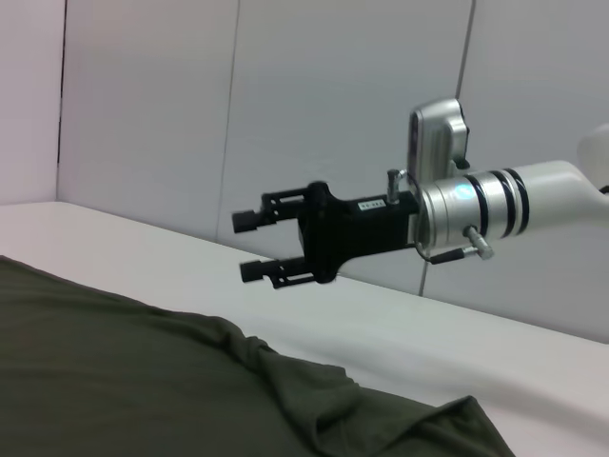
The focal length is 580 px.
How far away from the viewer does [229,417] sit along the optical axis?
0.466 meters

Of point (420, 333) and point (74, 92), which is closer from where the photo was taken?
point (420, 333)

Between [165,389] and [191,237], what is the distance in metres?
0.574

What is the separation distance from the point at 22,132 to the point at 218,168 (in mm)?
380

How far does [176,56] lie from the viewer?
3.348 feet

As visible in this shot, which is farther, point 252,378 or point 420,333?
point 420,333

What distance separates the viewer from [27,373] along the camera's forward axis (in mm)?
495

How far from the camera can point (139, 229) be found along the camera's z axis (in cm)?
104.9

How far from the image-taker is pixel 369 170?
2.929ft

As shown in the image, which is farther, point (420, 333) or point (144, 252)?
point (144, 252)

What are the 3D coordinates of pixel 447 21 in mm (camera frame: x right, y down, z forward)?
(207, -292, 809)

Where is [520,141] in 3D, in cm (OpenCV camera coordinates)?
(30.0, -12.3, 79.0)

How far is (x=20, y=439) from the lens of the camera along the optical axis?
1.325ft

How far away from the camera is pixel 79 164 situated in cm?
114.6

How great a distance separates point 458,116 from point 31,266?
0.580m

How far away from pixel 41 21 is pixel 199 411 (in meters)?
0.880

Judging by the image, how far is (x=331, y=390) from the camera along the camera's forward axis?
520 mm

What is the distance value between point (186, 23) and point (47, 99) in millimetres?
320

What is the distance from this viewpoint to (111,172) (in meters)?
1.118

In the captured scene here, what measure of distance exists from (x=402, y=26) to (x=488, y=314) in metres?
0.432

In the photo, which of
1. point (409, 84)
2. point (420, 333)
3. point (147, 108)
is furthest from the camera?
point (147, 108)

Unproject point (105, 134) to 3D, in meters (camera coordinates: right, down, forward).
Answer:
(-0.367, -0.186, 1.110)

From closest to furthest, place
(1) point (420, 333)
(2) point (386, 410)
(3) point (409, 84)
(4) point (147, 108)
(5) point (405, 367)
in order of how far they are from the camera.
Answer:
(2) point (386, 410)
(5) point (405, 367)
(1) point (420, 333)
(3) point (409, 84)
(4) point (147, 108)
